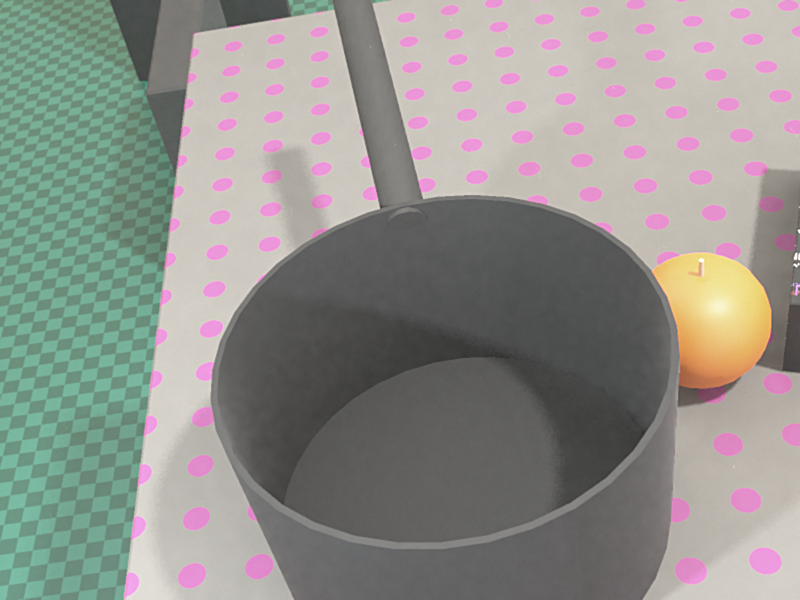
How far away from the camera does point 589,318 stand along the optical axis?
593 mm

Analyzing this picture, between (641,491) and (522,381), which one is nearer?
(641,491)

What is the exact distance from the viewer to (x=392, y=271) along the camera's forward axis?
1.988 ft

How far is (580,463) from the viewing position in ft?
1.949

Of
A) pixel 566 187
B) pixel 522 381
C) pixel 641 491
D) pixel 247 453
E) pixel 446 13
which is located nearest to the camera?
pixel 641 491

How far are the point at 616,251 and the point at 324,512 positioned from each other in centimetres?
19.4

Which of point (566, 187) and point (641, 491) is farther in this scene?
point (566, 187)

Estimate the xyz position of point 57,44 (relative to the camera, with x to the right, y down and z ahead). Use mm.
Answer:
(-731, -545, 2560)

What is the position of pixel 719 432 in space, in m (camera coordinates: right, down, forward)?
(0.160, 0.066, 0.599)

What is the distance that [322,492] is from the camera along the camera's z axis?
606 mm

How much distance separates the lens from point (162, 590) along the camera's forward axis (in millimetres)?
584

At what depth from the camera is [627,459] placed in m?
0.456

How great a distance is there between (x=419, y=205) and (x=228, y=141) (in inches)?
11.58

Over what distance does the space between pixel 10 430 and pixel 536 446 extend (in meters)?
1.354

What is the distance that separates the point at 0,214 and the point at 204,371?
1.615m

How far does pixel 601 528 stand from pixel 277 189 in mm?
396

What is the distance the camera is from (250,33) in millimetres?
933

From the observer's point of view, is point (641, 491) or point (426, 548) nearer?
point (426, 548)

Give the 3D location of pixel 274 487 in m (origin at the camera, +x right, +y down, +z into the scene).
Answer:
(-0.062, 0.092, 0.591)

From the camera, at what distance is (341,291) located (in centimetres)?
60.0

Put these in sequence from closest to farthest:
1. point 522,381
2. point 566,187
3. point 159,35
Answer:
point 522,381, point 566,187, point 159,35

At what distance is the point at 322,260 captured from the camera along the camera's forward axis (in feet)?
1.907

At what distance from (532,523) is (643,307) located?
0.140m
